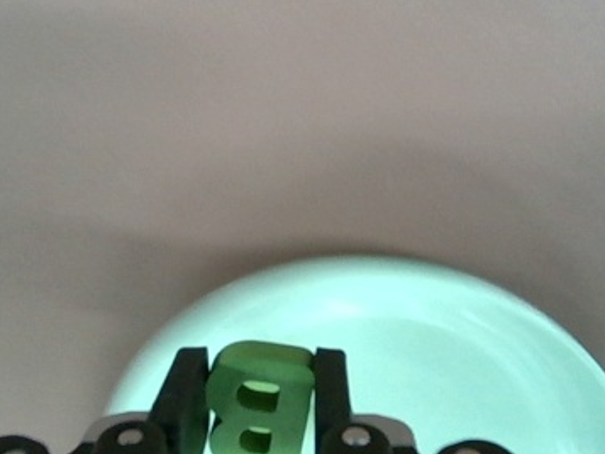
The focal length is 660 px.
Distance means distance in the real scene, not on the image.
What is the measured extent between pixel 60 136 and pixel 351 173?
10.7 centimetres

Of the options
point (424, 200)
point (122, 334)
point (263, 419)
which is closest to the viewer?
point (263, 419)

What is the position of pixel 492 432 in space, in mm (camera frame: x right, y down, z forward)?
(73, 79, 262)

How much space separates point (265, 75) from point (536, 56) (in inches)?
3.66

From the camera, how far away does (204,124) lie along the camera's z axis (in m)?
0.233

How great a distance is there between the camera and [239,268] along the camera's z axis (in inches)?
9.88

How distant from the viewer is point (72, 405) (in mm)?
275

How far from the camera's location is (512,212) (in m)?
0.238

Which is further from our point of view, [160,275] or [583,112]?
[160,275]

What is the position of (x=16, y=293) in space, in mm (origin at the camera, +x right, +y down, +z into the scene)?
(-112, 26, 260)

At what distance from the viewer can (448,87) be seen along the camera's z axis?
22.4 cm

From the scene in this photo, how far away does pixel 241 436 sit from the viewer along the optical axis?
0.157 m

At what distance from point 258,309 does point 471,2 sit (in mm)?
130

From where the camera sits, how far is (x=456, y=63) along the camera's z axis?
0.221 m

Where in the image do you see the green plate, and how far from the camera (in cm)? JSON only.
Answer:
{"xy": [514, 375], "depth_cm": 25.2}

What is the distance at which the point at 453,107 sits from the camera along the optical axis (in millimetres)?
226

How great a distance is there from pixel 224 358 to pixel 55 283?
5.18 inches

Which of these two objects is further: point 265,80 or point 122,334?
point 122,334
